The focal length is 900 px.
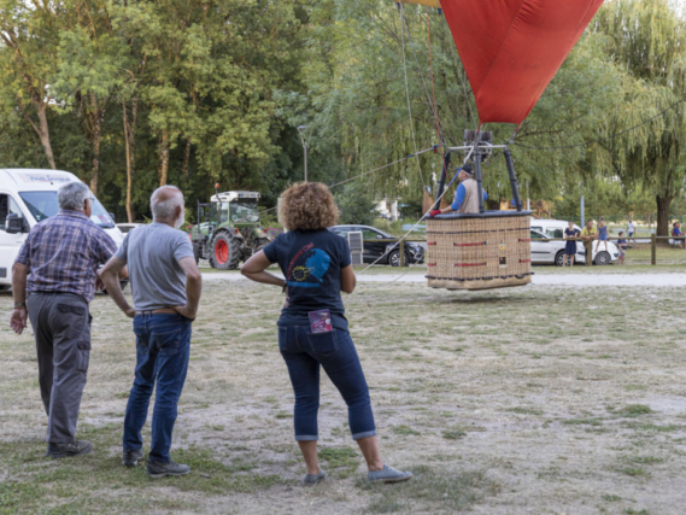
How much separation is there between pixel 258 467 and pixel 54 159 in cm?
4377

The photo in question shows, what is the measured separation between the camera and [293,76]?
142 feet

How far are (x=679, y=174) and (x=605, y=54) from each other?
5422 mm

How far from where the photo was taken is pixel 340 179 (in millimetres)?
48719

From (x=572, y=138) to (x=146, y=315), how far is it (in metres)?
25.5

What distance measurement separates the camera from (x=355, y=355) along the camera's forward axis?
475 cm

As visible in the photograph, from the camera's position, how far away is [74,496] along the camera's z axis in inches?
178

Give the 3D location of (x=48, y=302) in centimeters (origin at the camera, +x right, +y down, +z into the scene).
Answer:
(-179, 27, 543)

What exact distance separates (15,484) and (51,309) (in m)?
1.12

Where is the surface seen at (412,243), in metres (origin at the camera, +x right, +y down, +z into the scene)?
(2.40, -0.50, 30.71)

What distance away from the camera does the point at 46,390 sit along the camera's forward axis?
5.76 m

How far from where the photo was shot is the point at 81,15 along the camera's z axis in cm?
4188

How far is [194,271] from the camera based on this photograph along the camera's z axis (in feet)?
15.9

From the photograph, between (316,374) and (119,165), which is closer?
(316,374)

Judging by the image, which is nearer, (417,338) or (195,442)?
(195,442)

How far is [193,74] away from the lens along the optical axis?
40.4m

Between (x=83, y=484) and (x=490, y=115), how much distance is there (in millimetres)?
10434

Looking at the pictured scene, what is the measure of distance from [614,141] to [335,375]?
103ft

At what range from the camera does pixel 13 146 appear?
1771 inches

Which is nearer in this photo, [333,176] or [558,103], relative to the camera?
[558,103]

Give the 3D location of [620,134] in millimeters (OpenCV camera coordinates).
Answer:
(10375, -4601, 33549)

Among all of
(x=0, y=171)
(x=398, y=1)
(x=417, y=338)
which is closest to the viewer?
(x=417, y=338)

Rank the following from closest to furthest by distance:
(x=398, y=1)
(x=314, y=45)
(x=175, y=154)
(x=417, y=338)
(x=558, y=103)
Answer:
(x=417, y=338) → (x=398, y=1) → (x=558, y=103) → (x=314, y=45) → (x=175, y=154)
